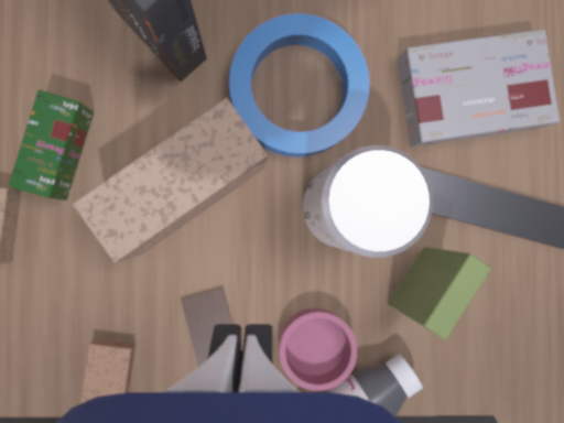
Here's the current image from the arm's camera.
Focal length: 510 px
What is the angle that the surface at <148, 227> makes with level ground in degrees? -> 0
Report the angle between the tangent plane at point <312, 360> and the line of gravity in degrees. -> 90
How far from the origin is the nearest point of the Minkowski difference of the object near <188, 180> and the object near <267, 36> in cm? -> 0.4
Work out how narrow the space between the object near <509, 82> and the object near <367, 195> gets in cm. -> 4.2
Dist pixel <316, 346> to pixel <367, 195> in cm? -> 16.6
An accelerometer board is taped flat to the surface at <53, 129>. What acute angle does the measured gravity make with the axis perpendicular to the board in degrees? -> 0
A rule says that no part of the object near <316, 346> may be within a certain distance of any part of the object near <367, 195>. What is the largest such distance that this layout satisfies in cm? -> 5.0
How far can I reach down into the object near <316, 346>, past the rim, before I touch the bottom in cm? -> 2.2
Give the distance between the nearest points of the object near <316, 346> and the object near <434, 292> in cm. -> 3.8
